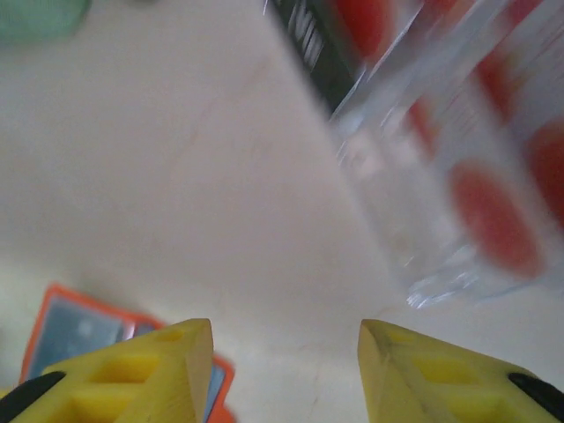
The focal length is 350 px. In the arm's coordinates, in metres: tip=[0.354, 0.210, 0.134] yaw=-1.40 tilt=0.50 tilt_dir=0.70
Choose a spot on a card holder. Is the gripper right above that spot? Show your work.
Card holder: pixel (88, 326)
Where the gripper would land: (337, 259)
Error right in the picture ≈ -0.178 m
Error up in the picture ≈ -0.057 m
Picture right, in the arm's axes = (cos(yaw), sin(yaw)) = (cos(-1.40), sin(-1.40)) = (0.170, -0.985)
Picture up, in the arm's axes = (-sin(yaw), cos(yaw)) = (0.985, 0.170)
Move = error right × picture right + error up × picture up = -0.178 × (0.170, -0.985) + (-0.057) × (0.985, 0.170) = (-0.086, 0.166) m
Goal = tip + move = (0.354, 0.210) + (-0.086, 0.166) = (0.268, 0.376) m
Length of the move = √((-0.086)² + 0.166²) = 0.187 m
Lined up (within 0.02 m)? 0.187 ≥ 0.02, so no
